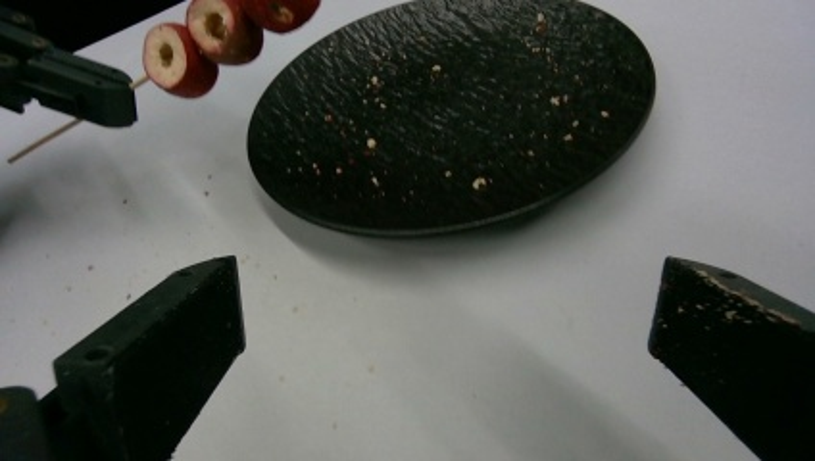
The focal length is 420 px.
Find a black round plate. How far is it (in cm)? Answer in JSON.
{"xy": [462, 123], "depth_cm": 21.1}
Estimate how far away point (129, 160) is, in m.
0.277
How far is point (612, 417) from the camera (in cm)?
12.6
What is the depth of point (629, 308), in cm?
14.6
